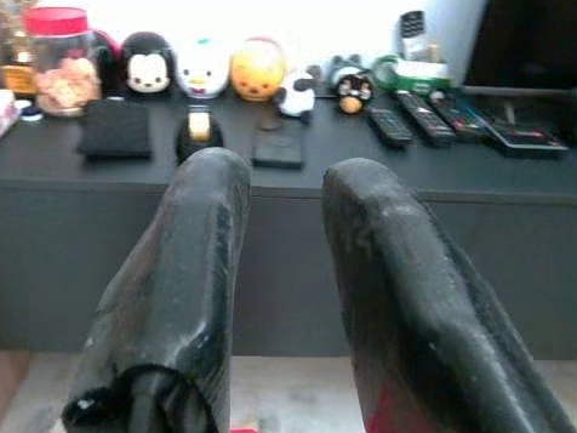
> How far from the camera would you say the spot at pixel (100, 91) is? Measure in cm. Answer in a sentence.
Relative to the camera, the spot at pixel (100, 91) sits at a depth of 80.1 centimetres.
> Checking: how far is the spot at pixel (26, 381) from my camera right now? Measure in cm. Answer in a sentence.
From the lens, the spot at pixel (26, 381) is about 96.6 centimetres away.
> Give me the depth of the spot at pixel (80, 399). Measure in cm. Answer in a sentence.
In camera coordinates, the spot at pixel (80, 399) has a depth of 6.2 centimetres.
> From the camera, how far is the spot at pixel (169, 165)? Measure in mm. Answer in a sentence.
The camera is separated from the spot at pixel (169, 165) by 661 millimetres.
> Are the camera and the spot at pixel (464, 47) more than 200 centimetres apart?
No.
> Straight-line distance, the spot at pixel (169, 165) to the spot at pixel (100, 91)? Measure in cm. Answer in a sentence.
The 3D distance between the spot at pixel (169, 165) and the spot at pixel (100, 91) comes to 25.3 centimetres.
